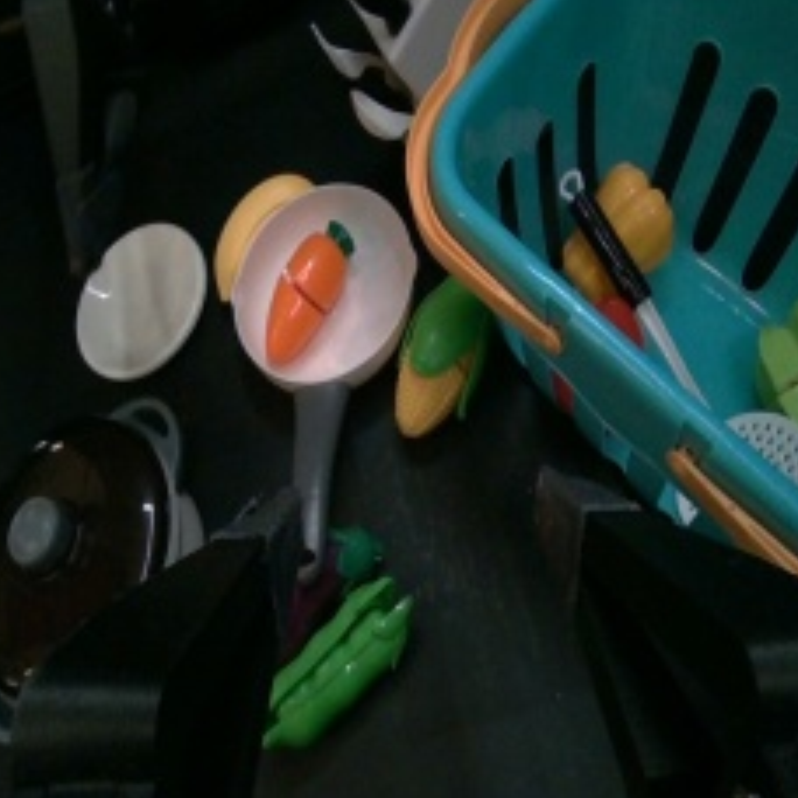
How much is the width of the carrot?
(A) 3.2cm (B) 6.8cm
A
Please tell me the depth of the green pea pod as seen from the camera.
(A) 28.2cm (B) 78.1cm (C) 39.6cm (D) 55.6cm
A
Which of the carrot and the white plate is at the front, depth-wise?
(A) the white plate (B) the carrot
B
